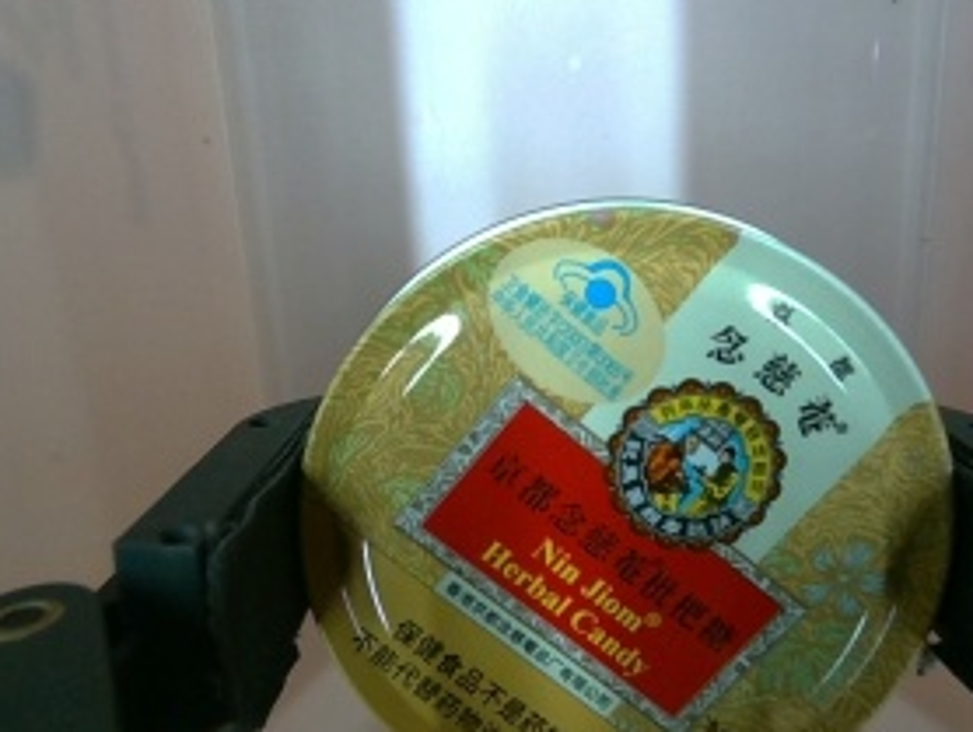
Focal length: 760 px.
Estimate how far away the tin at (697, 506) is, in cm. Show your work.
Actual size: about 6.0 cm
Endpoints: (306, 506), (946, 506)
Apparent size = 946 - 306 = 640 px
Distance = focal length * actual size / apparent size = 760 * 6.0 / 640 = 7.1 cm
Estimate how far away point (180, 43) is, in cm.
15.1
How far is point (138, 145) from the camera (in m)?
0.156
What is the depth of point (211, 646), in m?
0.063
